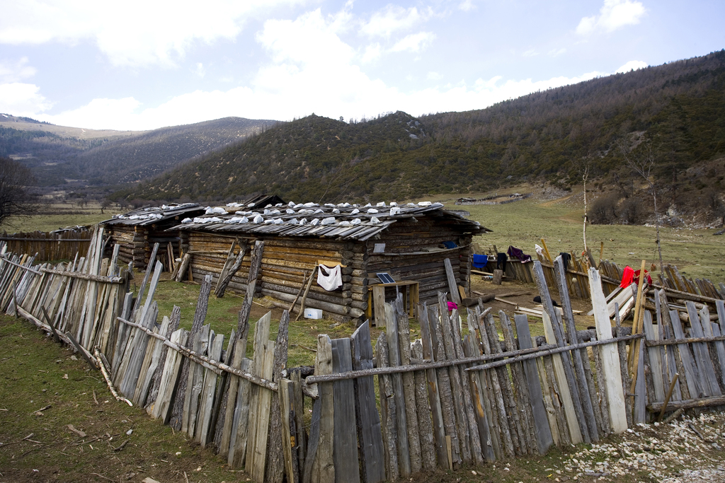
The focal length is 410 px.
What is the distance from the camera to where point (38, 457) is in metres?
4.20

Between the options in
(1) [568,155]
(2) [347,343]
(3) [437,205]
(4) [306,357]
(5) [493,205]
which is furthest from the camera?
(1) [568,155]

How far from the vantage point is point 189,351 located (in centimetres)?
452

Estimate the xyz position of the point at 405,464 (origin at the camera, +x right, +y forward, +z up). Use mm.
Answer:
(408, 3863, -2126)

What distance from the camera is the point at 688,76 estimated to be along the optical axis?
75.6 m

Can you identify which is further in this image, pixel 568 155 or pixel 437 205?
pixel 568 155

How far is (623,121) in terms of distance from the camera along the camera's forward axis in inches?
2452

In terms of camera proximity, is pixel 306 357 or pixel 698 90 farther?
pixel 698 90

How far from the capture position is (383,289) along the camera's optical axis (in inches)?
408

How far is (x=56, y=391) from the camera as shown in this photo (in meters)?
5.73

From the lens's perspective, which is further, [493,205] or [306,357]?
[493,205]

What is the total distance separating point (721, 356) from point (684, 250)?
2111cm

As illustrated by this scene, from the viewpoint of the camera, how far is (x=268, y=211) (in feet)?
50.7

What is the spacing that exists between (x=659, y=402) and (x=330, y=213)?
9.75m

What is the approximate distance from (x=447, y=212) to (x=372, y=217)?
285 centimetres

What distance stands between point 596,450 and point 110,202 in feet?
215

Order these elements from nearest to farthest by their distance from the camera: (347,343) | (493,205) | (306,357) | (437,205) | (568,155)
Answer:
(347,343)
(306,357)
(437,205)
(493,205)
(568,155)

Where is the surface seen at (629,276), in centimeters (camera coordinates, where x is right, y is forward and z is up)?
(646, 980, -86)

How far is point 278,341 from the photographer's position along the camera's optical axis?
3732 mm

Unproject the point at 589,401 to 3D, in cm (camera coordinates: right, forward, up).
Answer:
(261, 466, -184)

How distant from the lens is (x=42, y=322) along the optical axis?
26.2 feet

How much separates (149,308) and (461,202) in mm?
42448

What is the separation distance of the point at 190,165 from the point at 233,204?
55.5 meters
